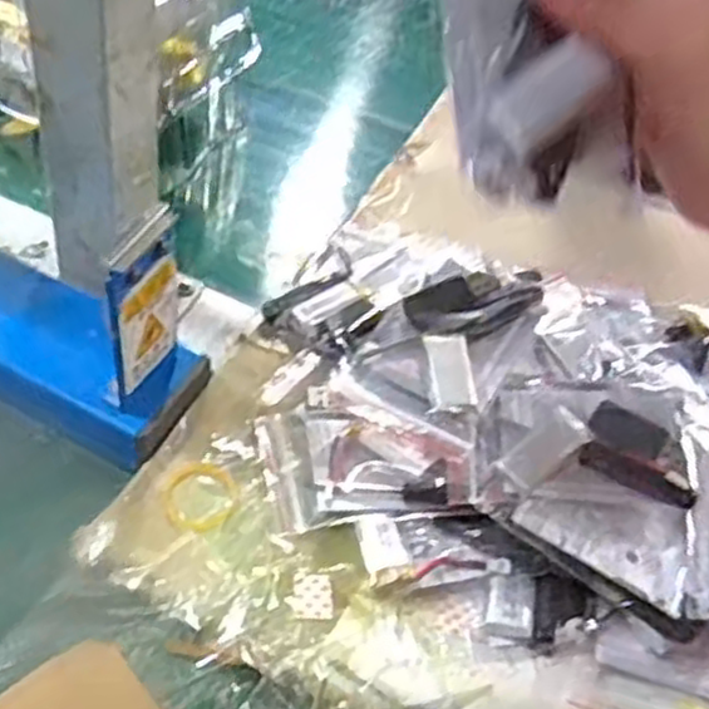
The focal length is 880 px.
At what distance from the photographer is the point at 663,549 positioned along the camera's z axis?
14.89 inches

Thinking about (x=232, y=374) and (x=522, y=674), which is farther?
(x=232, y=374)

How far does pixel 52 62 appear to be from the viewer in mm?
375

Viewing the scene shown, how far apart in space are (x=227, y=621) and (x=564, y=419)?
16.8 cm

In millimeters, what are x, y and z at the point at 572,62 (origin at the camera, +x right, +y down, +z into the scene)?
(57, -77, 272)

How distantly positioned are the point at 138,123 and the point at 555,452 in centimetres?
23.3

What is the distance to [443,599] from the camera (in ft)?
1.212

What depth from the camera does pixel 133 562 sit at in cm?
35.2

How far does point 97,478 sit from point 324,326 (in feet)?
0.446

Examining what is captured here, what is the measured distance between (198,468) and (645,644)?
201mm

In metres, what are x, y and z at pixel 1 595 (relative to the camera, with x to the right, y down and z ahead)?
(-0.149, 0.102, 0.344)

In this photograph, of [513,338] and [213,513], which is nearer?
[213,513]

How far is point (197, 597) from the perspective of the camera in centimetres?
35.0

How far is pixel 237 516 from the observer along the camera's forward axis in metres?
0.375

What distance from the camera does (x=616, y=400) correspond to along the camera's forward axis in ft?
1.334

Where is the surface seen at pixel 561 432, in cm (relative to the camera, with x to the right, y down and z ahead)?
(8.5, 3.6, 39.4)

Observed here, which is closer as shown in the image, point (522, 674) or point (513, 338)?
point (522, 674)

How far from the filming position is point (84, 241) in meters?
0.425

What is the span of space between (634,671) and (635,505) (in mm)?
69

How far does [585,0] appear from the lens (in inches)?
10.50

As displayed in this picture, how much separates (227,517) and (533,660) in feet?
0.456
